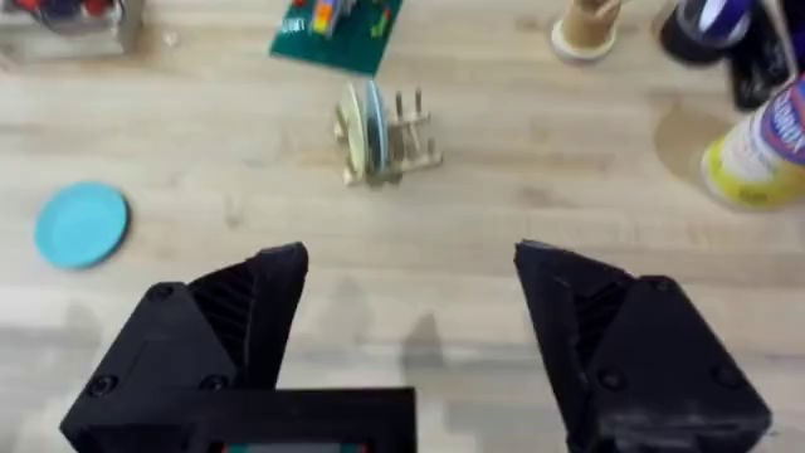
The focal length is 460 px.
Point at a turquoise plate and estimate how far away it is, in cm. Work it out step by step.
Position in the image: (82, 224)
Opposite edges: (34, 225), (130, 225)
Apparent size = 130 - 34 = 96 px
Actual size ≈ 12.4 cm
Distance = focal length * actual size / apparent size = 460 * 12.4 / 96 = 59.4 cm
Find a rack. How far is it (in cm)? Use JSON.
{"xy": [379, 131], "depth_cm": 49.8}
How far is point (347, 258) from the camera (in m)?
0.567
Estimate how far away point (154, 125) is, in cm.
63.3
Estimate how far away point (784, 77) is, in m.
0.594
